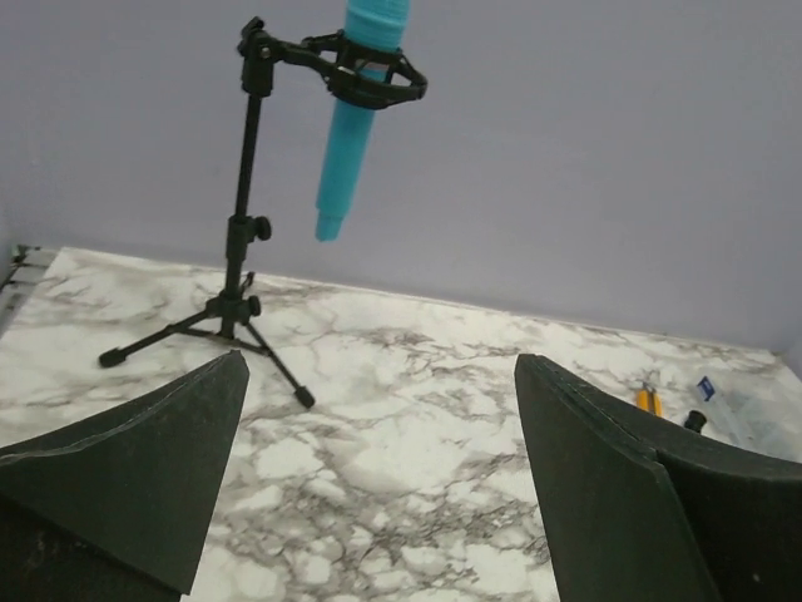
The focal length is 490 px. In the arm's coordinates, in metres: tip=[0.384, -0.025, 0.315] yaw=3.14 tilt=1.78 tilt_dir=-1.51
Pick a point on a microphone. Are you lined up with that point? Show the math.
Microphone: pixel (374, 21)
Where the gripper would land, going straight down: below the picture
Gap right in the picture ≈ -0.031 m
Gap up in the picture ≈ 0.287 m
Picture right, in the arm's axes = (cos(yaw), sin(yaw)) = (cos(3.14), sin(3.14)) = (-1.000, 0.002)
Picture up, in the arm's axes = (-sin(yaw), cos(yaw)) = (-0.002, -1.000)
Move = gap right · picture right + gap up · picture up = -0.031 · (-1.000, 0.002) + 0.287 · (-0.002, -1.000) = (0.030, -0.287) m
Goal = tip + move = (0.384, -0.025) + (0.030, -0.287) = (0.414, -0.312) m
Length of the move = √(0.030² + (-0.287)²) = 0.289 m
Lined up (within 0.02 m)? 0.289 ≥ 0.02, so no
